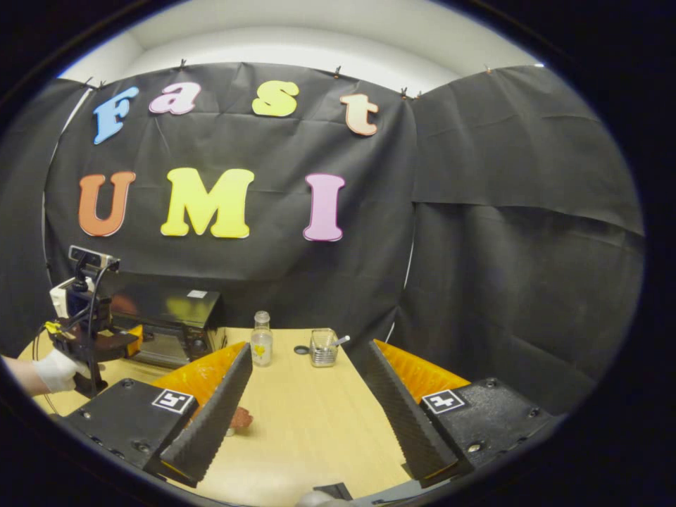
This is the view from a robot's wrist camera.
(1) i need the depth for pixel (408, 263)
Tell me briefly.
Solution: In camera coordinates, pixel (408, 263) has a depth of 103.4 cm.
(2) checking depth order, pixel (431, 275) or pixel (192, 229) nearer the camera? Tell me briefly.
Solution: Of the two, pixel (431, 275) and pixel (192, 229), the one nearest the camera is pixel (192, 229).
(3) How far does the camera sit from pixel (158, 124)? Tell me briefly.
Solution: Along the camera's viewing axis, pixel (158, 124) is 56.2 cm out.
(4) What's the distance from my viewpoint to pixel (484, 267)? Tell me briefly.
Solution: Looking through the camera, pixel (484, 267) is about 65.5 cm away.
(5) Which of pixel (258, 300) and pixel (458, 318) is at the greater distance from the camera? Tell me briefly.
Solution: Of the pair pixel (258, 300) and pixel (458, 318), the one farther out is pixel (258, 300).
(6) Pixel (458, 318) to pixel (484, 267), how far? Tell me briefly.
Solution: The estimated distance from pixel (484, 267) to pixel (458, 318) is 23.7 cm.
(7) For the log: distance between pixel (258, 300) and pixel (192, 229)? Tell me briefly.
Solution: In the real scene, pixel (258, 300) and pixel (192, 229) are separated by 42.0 cm, point to point.
